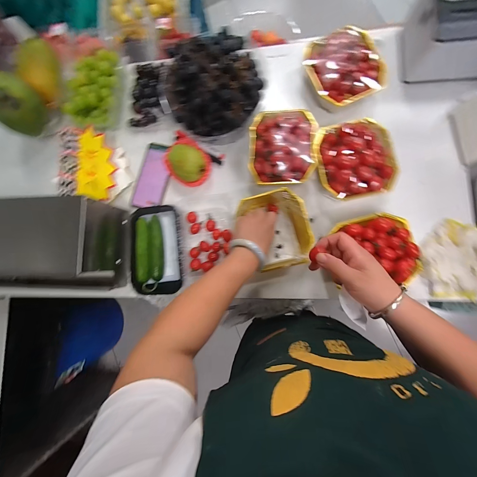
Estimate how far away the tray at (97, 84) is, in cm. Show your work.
Opposite edges: (101, 48), (101, 130)
True size across the view ≈ 20.4 cm
Size in pixels = 130 − 48 = 82 px
Focal length ≈ 220 px
Distance = focal length × true size ÷ size in pixels = 220 × 20.4 ÷ 82 = 54.7 cm
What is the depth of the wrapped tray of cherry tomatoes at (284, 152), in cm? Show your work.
Opposite edges: (284, 110), (284, 184)
True size across the view ≈ 15.9 cm
Size in pixels = 184 − 110 = 74 px
Distance = focal length × true size ÷ size in pixels = 220 × 15.9 ÷ 74 = 47.3 cm
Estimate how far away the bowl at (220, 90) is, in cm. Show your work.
Opposite edges: (224, 29), (224, 137)
True size across the view ≈ 23.2 cm
Size in pixels = 137 − 29 = 108 px
Distance = focal length × true size ÷ size in pixels = 220 × 23.2 ÷ 108 = 47.3 cm
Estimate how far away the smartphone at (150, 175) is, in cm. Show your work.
Opposite edges: (163, 145), (144, 207)
True size across the view ≈ 15.7 cm
Size in pixels = √((163 − 144)² + (207 − 145)²) = 65 px
Distance = focal length × true size ÷ size in pixels = 220 × 15.7 ÷ 65 = 53.1 cm
